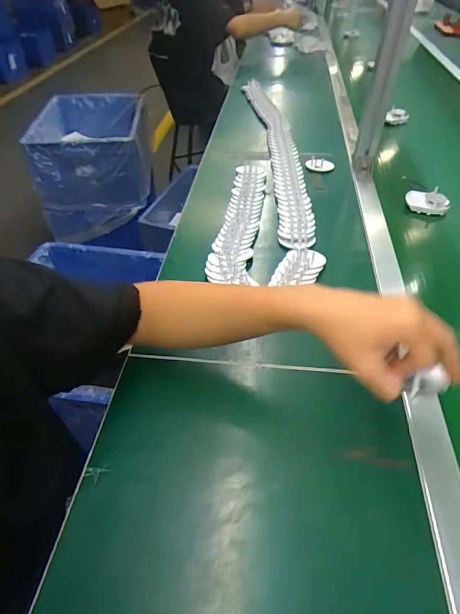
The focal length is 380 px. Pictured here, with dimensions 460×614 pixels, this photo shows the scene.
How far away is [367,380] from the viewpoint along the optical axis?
13.73 inches

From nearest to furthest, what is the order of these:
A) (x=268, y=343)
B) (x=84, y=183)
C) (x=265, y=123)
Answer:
(x=268, y=343)
(x=265, y=123)
(x=84, y=183)

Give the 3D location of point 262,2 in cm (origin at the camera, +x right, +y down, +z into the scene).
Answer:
(18.5, -175.2, 220.6)

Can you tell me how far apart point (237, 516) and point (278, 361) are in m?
0.187

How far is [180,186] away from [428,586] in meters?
1.587

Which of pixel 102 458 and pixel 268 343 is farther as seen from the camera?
pixel 268 343

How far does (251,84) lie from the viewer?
1158 mm

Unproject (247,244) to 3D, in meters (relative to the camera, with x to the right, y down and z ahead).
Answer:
(0.030, -0.106, 0.652)

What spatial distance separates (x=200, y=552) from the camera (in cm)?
35.4

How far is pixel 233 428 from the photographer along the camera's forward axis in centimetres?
44.4

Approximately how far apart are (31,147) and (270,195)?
99.3 cm

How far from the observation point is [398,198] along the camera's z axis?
0.793m

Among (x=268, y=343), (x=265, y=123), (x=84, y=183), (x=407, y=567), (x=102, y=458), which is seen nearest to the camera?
(x=407, y=567)

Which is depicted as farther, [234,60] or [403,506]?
[234,60]

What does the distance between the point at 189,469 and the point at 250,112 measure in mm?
1013

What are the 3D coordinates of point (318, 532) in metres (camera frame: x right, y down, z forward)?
(0.085, 0.218, 0.370)

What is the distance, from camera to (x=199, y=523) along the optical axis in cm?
37.4

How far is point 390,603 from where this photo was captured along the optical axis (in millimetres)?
324

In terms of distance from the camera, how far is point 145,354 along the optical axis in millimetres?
506

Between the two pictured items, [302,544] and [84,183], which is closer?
[302,544]

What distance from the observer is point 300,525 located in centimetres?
37.5

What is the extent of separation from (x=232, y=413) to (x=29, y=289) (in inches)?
10.22

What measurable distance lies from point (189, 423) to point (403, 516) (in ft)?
0.780
